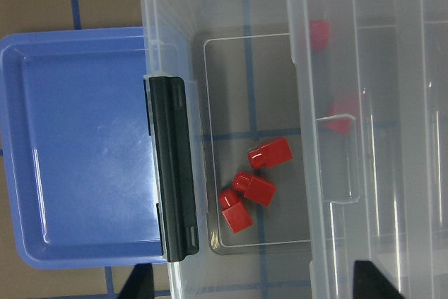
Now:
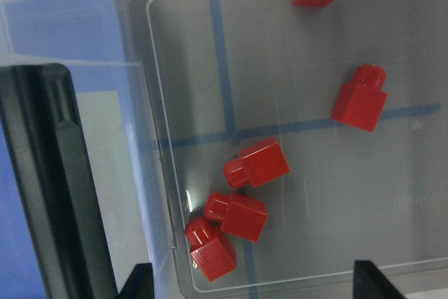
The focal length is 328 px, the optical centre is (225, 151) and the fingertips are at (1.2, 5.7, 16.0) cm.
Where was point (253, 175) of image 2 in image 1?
[268, 159]
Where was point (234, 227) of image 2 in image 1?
[253, 195]
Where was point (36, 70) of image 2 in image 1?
[169, 79]
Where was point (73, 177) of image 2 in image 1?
[179, 143]
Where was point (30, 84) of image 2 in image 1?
[166, 86]
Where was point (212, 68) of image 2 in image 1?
[243, 88]
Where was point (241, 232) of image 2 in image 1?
[258, 199]
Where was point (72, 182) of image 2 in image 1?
[179, 146]
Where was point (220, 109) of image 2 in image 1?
[246, 116]
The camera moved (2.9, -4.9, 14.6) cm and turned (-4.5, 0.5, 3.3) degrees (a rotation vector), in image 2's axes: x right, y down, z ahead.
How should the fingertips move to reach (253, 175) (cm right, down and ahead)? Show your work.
In image 1: (268, 159)
Lens distortion: small
Corrected for the turn = (268, 159) rotated by (4.5, -0.5, -3.3) degrees = (265, 131)
Shift in y = 131 - 175 = -44 px
Pixels from centre = 131 - 151 = -20 px
Depth = (focal length * move down - pixels from centre * move ahead) / shift = (328 * (-4.9) - (-20) * 14.6) / (-44) = (-1607.2 - (-292)) / (-44) = -1315.2 / (-44) = 29.9 cm
Right of the camera = (x - centre x) * depth / focal length = (253 - 225) * 29.9 / 328 = 2.6 cm
Down from the camera = (y - centre y) * depth / focal length = (175 - 151) * 29.9 / 328 = 2.2 cm
Offset = (right, down, depth) - fingertips = (2.6, 2.2, 29.9) - (1.2, 5.7, 16.0) = (1.4, -3.5, 13.9) cm
Between the fingers? no
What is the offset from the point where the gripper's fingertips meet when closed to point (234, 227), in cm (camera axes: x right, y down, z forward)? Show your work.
In image 1: (253, 195)
Lens distortion: small
Corrected for the turn = (253, 195) rotated by (4.5, -0.5, -3.3) degrees = (252, 167)
Shift in y = 167 - 227 = -60 px
Pixels from centre = 167 - 151 = 16 px
Depth = (focal length * move down - pixels from centre * move ahead) / shift = (328 * (-4.9) - 16 * 14.6) / (-60) = (-1607.2 - 233.6) / (-60) = -1840.8 / (-60) = 30.7 cm
Right of the camera = (x - centre x) * depth / focal length = (234 - 225) * 30.7 / 328 = 0.8 cm
Down from the camera = (y - centre y) * depth / focal length = (227 - 151) * 30.7 / 328 = 7.1 cm
Offset = (right, down, depth) - fingertips = (0.8, 7.1, 30.7) - (1.2, 5.7, 16.0) = (-0.4, 1.4, 14.7) cm
Between the fingers? no
